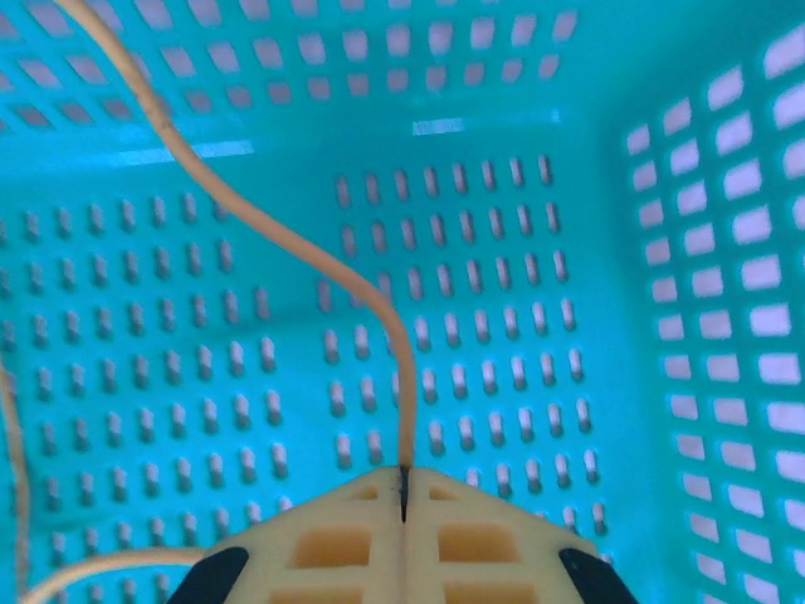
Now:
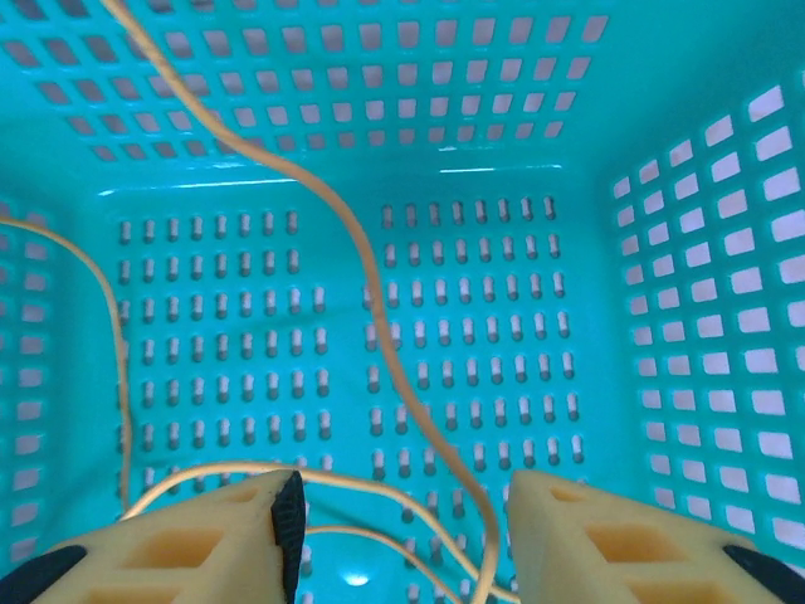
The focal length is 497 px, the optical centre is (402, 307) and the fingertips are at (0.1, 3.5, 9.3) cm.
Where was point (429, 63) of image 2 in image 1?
out of view
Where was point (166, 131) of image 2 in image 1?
[26, 93]
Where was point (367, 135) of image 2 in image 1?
[307, 85]
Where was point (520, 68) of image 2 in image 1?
out of view
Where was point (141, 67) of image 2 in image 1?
out of view
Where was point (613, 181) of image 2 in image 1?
[625, 132]
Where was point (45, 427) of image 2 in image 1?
out of view
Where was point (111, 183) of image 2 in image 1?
out of view
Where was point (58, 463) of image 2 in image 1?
out of view
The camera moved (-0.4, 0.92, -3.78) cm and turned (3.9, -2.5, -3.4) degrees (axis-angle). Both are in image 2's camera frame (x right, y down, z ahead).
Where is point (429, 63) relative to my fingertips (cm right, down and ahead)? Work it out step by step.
Same point in image 1: out of view, so can't triangulate
Estimated depth ≈ 14.6 cm
Right of the camera = (x - centre x) × depth / focal length = (429 - 402) × 14.6 / 497 = 0.8 cm
Down from the camera = (y - centre y) × depth / focal length = (63 - 307) × 14.6 / 497 = -7.2 cm
Offset = (right, down, depth) - fingertips = (0.8, -7.2, 14.6) - (0.1, 3.5, 9.3) = (0.7, -10.7, 5.3) cm
Between the fingers? no
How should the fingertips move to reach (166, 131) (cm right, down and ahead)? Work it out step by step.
Same point in image 1: (26, 93)
Lens distortion: small
With the camera's turn undone = (26, 93) rotated by (-3.9, 2.5, 3.4) degrees = (80, 118)
Shift in x = 80 - 166 = -86 px
Pixels from centre = 80 - 402 = -322 px
Depth = (focal length × move right - pixels from centre × move ahead) / shift = (497 × (-0.4) - (-322) × (-3.78)) / (-86) = (-198.8 - 1217.16) / (-86) = -1415.96 / (-86) = 16.5 cm
Right of the camera = (x - centre x) × depth / focal length = (166 - 402) × 16.5 / 497 = -7.8 cm
Down from the camera = (y - centre y) × depth / focal length = (131 - 307) × 16.5 / 497 = -5.8 cm
Offset = (right, down, depth) - fingertips = (-7.8, -5.8, 16.5) - (0.1, 3.5, 9.3) = (-7.9, -9.3, 7.2) cm
Between the fingers? no
